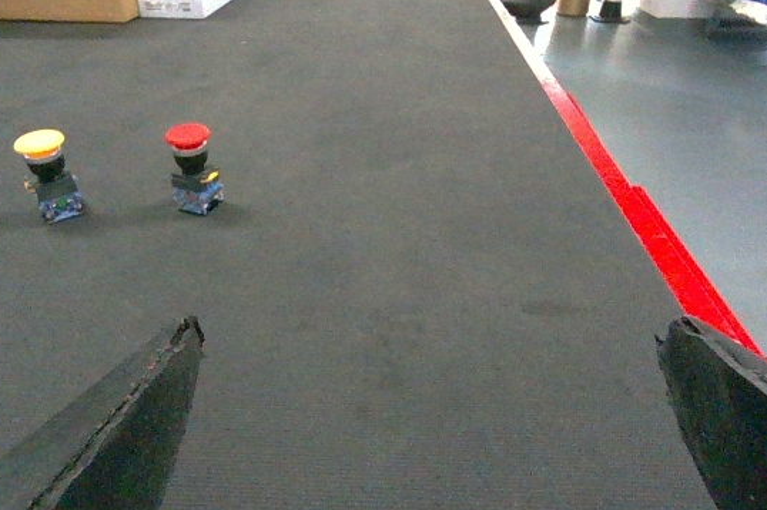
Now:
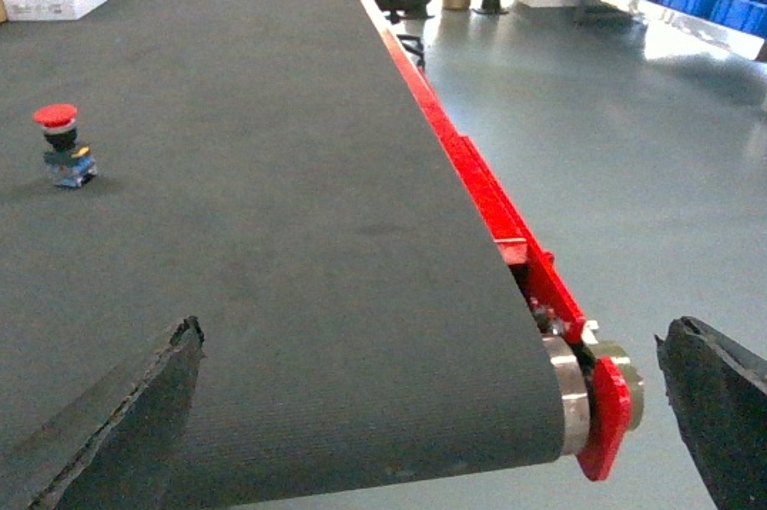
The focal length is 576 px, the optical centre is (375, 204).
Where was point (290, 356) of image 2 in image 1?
[454, 485]
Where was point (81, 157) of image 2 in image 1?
[210, 182]
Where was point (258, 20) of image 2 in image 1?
[386, 27]
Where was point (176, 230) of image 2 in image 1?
[309, 281]
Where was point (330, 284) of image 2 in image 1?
[495, 380]
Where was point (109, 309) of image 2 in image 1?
[236, 383]
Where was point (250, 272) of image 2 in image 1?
[397, 351]
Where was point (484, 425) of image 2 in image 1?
out of view
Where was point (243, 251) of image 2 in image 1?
[387, 320]
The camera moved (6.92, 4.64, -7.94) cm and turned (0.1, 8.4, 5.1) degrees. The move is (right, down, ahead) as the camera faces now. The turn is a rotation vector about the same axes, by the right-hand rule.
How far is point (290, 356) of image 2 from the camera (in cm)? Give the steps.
Same point in image 1: (454, 485)
Lens distortion: small
With the camera's turn undone = (454, 485) rotated by (-0.1, -8.4, -5.1) degrees = (394, 478)
Shift in y = 478 − 356 = 122 px
Pixels from centre = 478 − 204 = 274 px
Depth = (focal length × move down − pixels from centre × move ahead) ÷ shift = (576 × 4.64 − 274 × (-7.94)) ÷ 122 = (2672.64 − (-2175.56)) ÷ 122 = 4848.2 ÷ 122 = 39.7 cm
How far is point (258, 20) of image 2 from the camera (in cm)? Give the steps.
Same point in image 1: (386, 27)
Lens distortion: small
With the camera's turn undone = (386, 27) rotated by (-0.1, -8.4, -5.1) degrees = (285, 30)
Shift in x = 285 − 258 = 27 px
Pixels from centre = 285 − 375 = -90 px
Depth = (focal length × move right − pixels from centre × move ahead) ÷ shift = (576 × 6.92 − (-90) × (-7.94)) ÷ 27 = (3985.92 − 714.6) ÷ 27 = 3271.32 ÷ 27 = 121.2 cm
